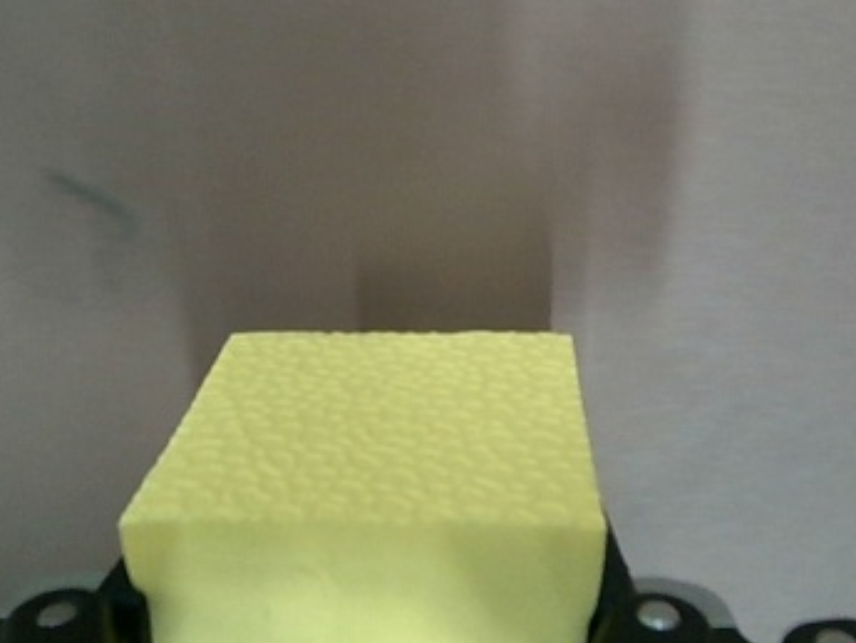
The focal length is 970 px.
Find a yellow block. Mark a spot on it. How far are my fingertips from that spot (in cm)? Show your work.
Where the fingertips would meet: at (386, 560), depth ≈ 16.4 cm
Yellow block: at (365, 527), depth ≈ 11.7 cm
Ahead = object depth − fingertip depth = 11.7 − 16.4 = -4.7 cm
Right of the fingertips ≈ 0.0 cm
Down from the fingertips ≈ -2.2 cm
Distance = √(ahead² + right² + down²) = √((-4.7)² + 0.0² + (-2.2)²) = 5.2 cm
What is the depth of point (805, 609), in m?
0.194
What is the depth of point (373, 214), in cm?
18.1
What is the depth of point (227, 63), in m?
0.176
